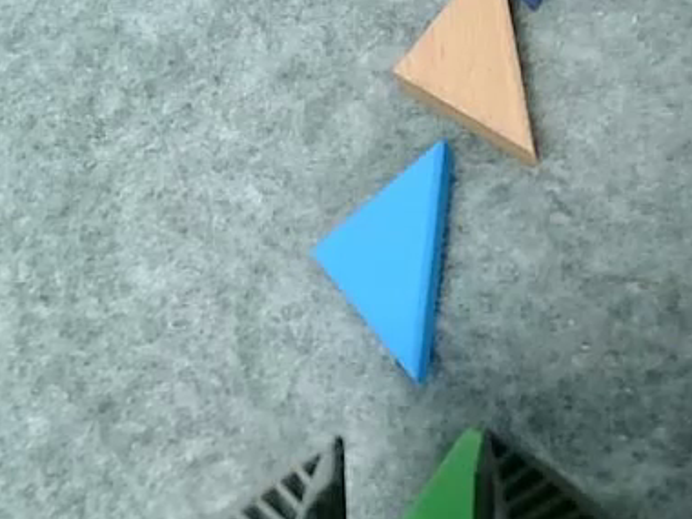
Is the point at (525, 315) in front of the point at (168, 6), as seen from the camera? Answer yes or no. Answer: yes
Quick one: depth of the point at (396, 356), in cm? Answer: 15.5
Which sits further from the lens, the point at (153, 111) or the point at (439, 106)? Answer: point at (153, 111)
From where this photo was taken, how far away is the point at (46, 259), in cm? Answer: 20.6
What's the range from the camera to the point at (266, 71), in cm? Answer: 19.5
Roughly how far is the point at (525, 315) from the point at (266, 71) in the actual scene, in cm? Answer: 8.6
